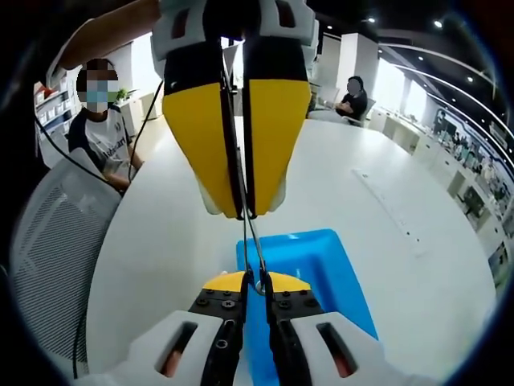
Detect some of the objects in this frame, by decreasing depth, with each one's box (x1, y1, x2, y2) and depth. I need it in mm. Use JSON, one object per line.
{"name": "white cabinet", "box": [140, 92, 162, 120], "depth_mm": 2746}
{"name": "white cabinet", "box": [368, 109, 387, 132], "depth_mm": 2229}
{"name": "white cabinet", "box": [118, 98, 144, 137], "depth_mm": 2200}
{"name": "blue plastic tray", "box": [236, 229, 377, 386], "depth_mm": 210}

